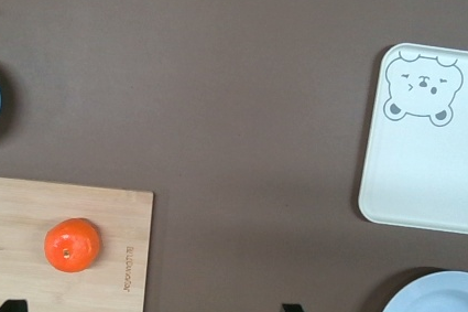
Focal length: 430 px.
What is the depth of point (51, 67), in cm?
62.7
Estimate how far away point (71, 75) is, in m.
0.63
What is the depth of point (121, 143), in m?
0.64
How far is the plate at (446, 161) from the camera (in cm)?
63.9
